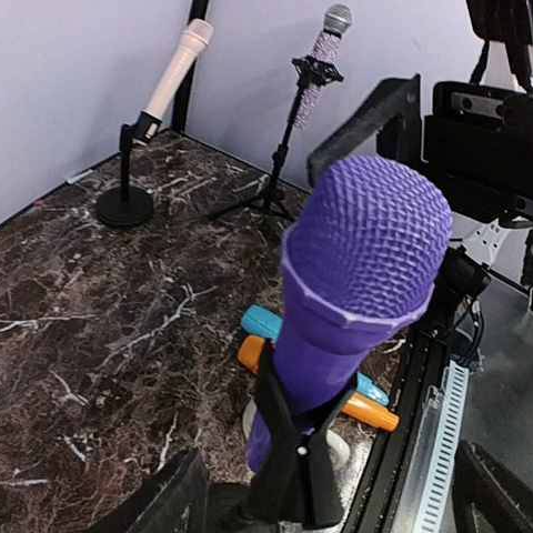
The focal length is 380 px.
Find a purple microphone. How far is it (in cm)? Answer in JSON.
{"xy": [364, 249], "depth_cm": 9.6}
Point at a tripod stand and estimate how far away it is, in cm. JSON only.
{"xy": [317, 72], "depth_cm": 56.7}
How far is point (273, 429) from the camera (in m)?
0.145
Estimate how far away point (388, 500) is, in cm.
42.4
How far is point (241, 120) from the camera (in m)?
0.882
